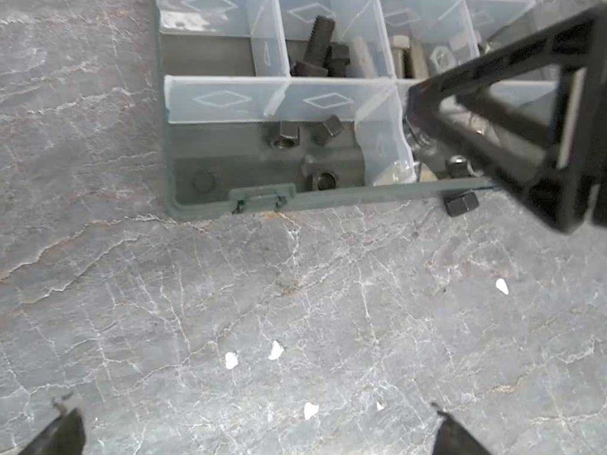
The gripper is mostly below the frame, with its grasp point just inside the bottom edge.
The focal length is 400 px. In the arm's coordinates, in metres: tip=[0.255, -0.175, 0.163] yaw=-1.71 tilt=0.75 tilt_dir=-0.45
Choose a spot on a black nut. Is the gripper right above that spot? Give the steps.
Black nut: at (286, 129)
Going straight down, the gripper lands at: (181, 362)
Gap right in the image ~ 0.068 m
Gap up in the image ~ 0.146 m
Image right, in the arm's axes = (cos(yaw), sin(yaw)) = (cos(-1.71), sin(-1.71)) = (-0.139, -0.990)
Image up, in the arm's axes = (-sin(yaw), cos(yaw)) = (0.990, -0.139)
Move = gap right * image right + gap up * image up = 0.068 * (-0.139, -0.990) + 0.146 * (0.990, -0.139) = (0.135, -0.088) m
New position = tip + move = (0.255, -0.175) + (0.135, -0.088) = (0.390, -0.263) m
Length of the move = sqrt(0.135**2 + (-0.088)**2) = 0.161 m
Lined up (within 0.02 m)? 0.161 >= 0.02, so no
